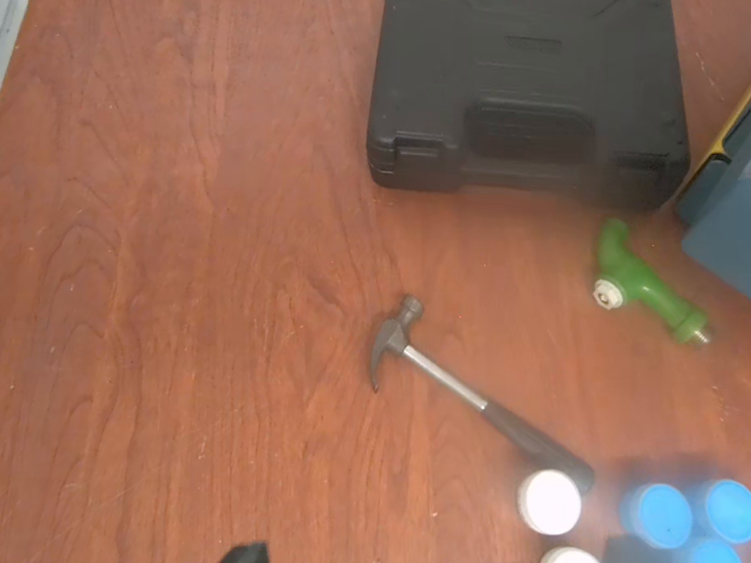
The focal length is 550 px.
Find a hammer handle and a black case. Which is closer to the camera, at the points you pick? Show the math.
Hammer handle: pixel (525, 434), depth ≈ 36.2 cm
Black case: pixel (525, 89), depth ≈ 40.1 cm
Depths: 36.2 < 40.1
Closer to the camera: hammer handle
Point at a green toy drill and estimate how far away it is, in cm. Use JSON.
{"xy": [628, 282], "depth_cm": 39.4}
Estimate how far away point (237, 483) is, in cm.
35.5
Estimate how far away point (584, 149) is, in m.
0.407
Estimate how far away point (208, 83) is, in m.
0.478
